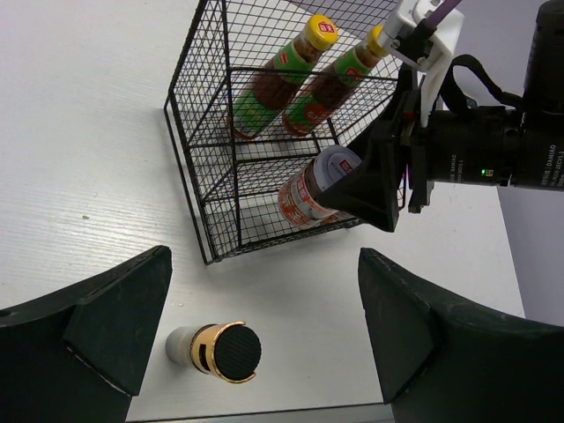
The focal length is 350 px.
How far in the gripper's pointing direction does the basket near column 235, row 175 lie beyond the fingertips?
Approx. 15 cm.
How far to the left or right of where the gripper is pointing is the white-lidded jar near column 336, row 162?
Right 6 cm.
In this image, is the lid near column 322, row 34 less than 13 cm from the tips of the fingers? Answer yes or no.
No.
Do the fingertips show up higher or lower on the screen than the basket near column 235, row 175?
Lower.
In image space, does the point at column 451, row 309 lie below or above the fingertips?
Below.
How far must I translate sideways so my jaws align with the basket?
Left 3 cm.
